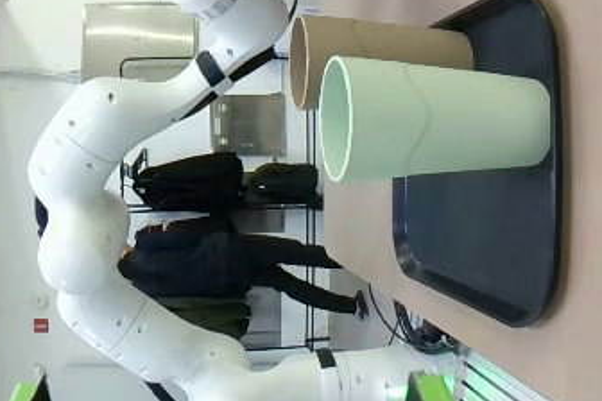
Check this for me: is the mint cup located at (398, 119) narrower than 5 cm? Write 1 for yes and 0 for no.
0
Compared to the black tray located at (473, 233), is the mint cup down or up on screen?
up
